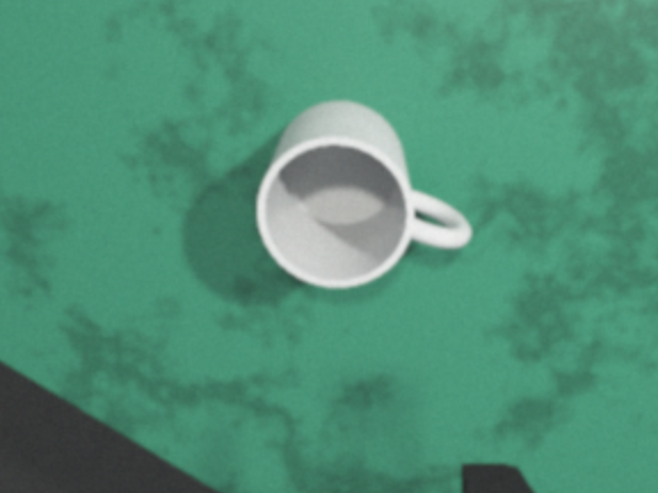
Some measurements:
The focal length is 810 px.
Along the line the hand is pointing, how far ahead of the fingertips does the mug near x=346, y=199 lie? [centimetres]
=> Still 37.6 centimetres.
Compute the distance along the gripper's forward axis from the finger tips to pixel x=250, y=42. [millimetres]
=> Around 378 millimetres forward.
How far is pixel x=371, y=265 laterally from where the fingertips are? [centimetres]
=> Probably 2.2 centimetres right.
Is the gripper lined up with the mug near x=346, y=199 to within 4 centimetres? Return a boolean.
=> false
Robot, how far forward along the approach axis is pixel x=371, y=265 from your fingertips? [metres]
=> About 0.297 metres along the axis.
